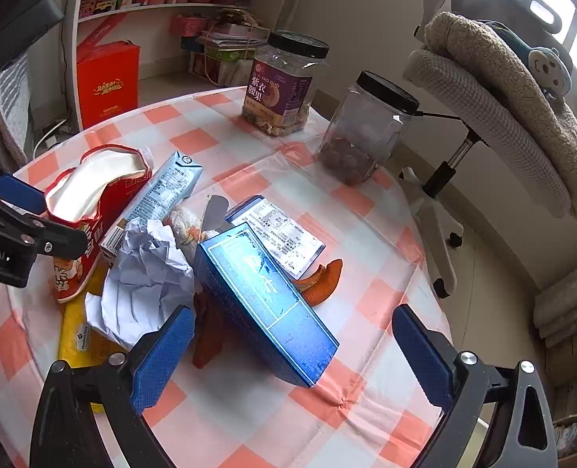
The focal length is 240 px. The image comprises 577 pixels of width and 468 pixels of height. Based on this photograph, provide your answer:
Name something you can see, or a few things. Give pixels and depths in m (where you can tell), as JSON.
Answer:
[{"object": "office chair", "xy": [492, 101]}, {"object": "labelled nut jar", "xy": [282, 89], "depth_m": 0.310}, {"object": "dark blue box", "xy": [271, 298], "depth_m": 0.144}, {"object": "clear jar", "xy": [370, 136]}]

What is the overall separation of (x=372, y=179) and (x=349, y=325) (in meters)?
0.26

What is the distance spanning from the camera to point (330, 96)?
1130mm

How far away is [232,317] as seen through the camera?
0.509ft

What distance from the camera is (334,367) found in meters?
0.19

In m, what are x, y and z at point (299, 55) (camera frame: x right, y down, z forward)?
(0.014, -0.249, 0.273)

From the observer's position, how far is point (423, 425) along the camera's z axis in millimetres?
167

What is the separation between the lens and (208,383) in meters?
0.16

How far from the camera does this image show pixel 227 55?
0.92 metres

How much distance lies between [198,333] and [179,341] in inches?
3.29

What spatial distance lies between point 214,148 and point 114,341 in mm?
281

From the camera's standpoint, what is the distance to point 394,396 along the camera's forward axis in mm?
184

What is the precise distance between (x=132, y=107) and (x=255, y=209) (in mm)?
927

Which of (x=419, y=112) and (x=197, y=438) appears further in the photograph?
(x=419, y=112)

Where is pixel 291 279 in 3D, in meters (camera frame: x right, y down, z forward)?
(0.003, 0.041, 0.216)

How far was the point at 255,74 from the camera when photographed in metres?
0.32

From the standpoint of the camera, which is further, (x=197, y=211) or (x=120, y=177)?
(x=197, y=211)

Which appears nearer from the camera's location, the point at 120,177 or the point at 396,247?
the point at 120,177
